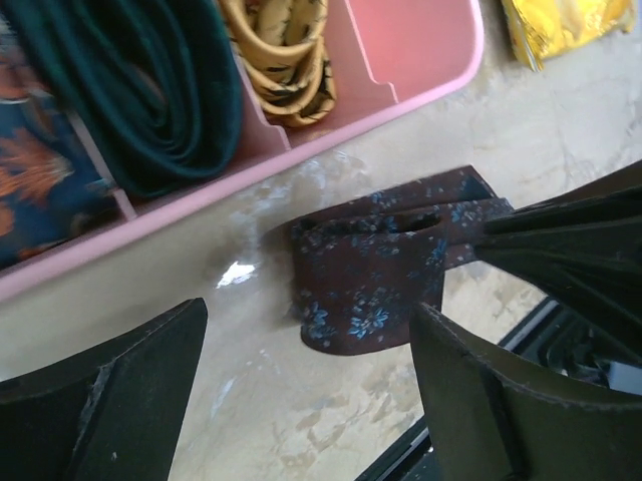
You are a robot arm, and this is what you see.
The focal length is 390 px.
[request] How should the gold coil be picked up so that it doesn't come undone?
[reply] Squeeze it gently from both sides and lift it straight up so the layers stay together.
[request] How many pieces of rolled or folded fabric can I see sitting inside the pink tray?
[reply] Three pieces of fabric can be seen inside the tray.
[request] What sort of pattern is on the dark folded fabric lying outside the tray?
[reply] It has small bluish, flower-like markings scattered over a dark brownish background.
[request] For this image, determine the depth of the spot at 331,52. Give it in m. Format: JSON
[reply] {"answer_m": 0.188}
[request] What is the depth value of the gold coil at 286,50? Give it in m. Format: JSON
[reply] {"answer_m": 0.150}
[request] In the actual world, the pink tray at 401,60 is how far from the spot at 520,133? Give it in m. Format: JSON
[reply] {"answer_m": 0.186}
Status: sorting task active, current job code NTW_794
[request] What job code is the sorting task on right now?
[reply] NTW_794
